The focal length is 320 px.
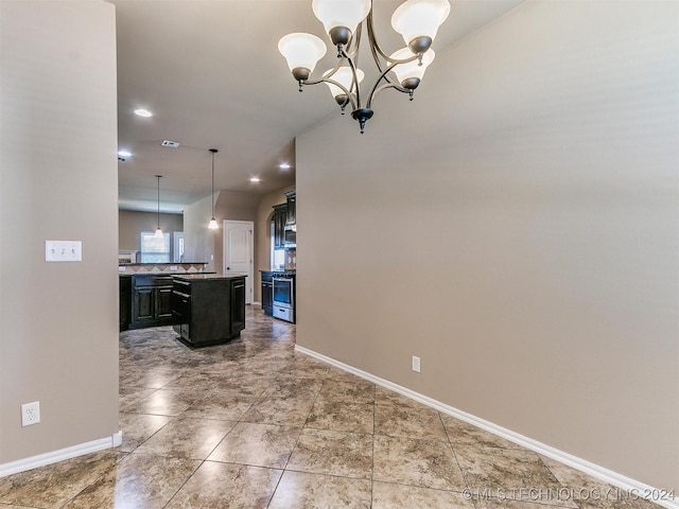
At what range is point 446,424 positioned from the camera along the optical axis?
2.28 meters

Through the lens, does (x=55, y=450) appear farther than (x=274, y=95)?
No

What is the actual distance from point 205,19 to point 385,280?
241 centimetres

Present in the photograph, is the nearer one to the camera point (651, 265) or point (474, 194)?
point (651, 265)

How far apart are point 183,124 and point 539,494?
15.1 ft

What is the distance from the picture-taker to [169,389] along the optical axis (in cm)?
290

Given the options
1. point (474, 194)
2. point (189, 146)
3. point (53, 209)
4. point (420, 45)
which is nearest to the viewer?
point (420, 45)

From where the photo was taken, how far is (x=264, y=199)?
26.5ft

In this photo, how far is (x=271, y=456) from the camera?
1910mm

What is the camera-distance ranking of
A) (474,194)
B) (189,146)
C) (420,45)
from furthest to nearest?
(189,146)
(474,194)
(420,45)

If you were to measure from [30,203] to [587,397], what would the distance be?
3.28 m

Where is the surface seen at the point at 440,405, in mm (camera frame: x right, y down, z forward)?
(794, 1185, 2484)

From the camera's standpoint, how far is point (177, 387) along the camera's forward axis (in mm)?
2951

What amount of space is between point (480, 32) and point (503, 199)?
48.0 inches

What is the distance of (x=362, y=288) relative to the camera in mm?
3221

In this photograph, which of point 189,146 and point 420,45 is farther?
point 189,146

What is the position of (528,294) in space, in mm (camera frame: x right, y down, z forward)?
(1200, 252, 2008)

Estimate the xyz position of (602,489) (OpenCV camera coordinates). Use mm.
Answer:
(1362, 1219, 1644)

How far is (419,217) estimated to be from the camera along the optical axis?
2646 millimetres

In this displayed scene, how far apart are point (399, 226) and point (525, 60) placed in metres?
1.43

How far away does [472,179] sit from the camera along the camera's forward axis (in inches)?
90.2

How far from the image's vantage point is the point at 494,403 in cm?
217

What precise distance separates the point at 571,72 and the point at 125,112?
4084 millimetres
